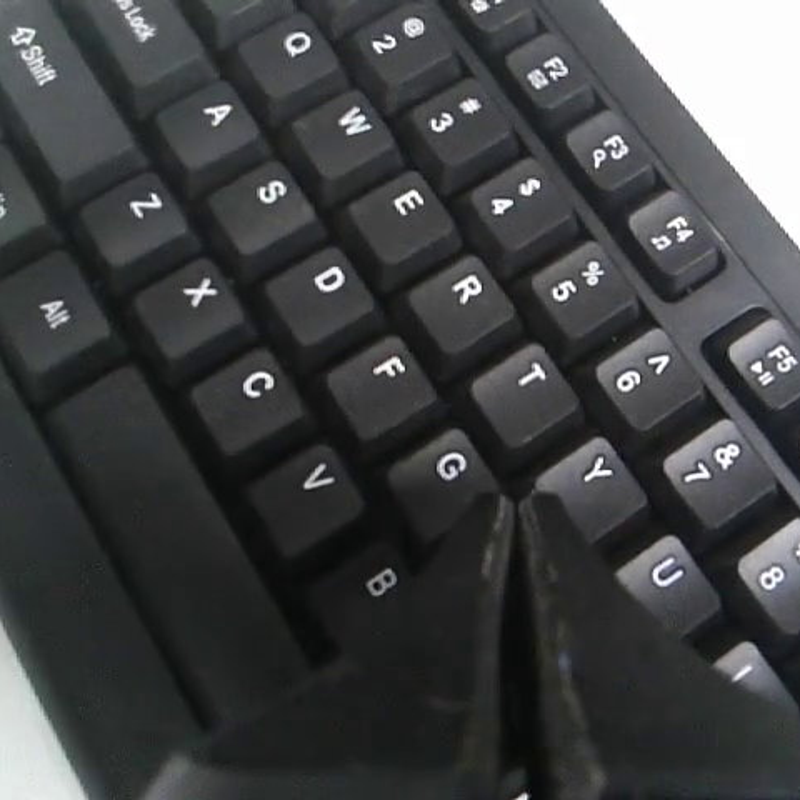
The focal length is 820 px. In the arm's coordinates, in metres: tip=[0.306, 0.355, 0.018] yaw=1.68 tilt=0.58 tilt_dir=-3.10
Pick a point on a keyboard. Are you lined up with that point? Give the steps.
Keyboard: pixel (459, 265)
Going straight down, the gripper lands at: (511, 594)
Offset right in the image ~ -0.009 m
Offset up in the image ~ 0.053 m
Image right, in the arm's axes = (cos(yaw), sin(yaw)) = (cos(1.68), sin(1.68)) = (-0.109, 0.994)
Image up, in the arm's axes = (-sin(yaw), cos(yaw)) = (-0.994, -0.109)
Move = offset right * image right + offset up * image up = -0.009 * (-0.109, 0.994) + 0.053 * (-0.994, -0.109) = (-0.052, -0.015) m
Goal = tip + move = (0.306, 0.355) + (-0.052, -0.015) = (0.254, 0.340) m
Length of the move = sqrt((-0.052)**2 + (-0.015)**2) = 0.054 m
Lined up (within 0.02 m)? 0.054 >= 0.02, so no
